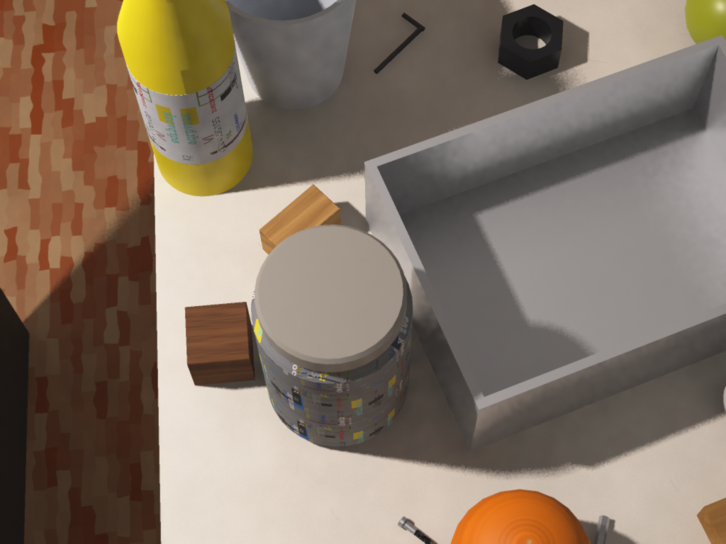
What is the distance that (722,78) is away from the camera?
2.568 feet

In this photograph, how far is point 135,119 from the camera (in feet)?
5.143

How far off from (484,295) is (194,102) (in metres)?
0.204

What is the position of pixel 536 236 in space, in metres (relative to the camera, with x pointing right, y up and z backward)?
(0.104, 0.021, -0.799)

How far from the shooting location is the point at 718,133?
81.3cm

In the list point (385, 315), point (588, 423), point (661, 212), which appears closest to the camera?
point (385, 315)

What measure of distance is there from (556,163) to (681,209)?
8.0cm

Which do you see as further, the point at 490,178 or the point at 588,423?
the point at 490,178

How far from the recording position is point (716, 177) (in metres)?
0.814

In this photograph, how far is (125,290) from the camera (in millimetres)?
1475

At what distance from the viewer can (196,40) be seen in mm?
683

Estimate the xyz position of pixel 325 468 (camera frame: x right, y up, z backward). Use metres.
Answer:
(-0.021, -0.110, -0.743)

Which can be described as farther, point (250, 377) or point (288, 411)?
point (250, 377)

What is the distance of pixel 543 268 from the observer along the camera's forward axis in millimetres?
790

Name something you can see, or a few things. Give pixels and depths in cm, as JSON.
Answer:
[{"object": "jar", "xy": [334, 333], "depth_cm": 63.9}, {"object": "cube", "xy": [219, 343], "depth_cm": 73.8}]

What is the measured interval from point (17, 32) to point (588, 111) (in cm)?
102.4

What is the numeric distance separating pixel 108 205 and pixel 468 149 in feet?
2.731

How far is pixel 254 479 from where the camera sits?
74.1cm
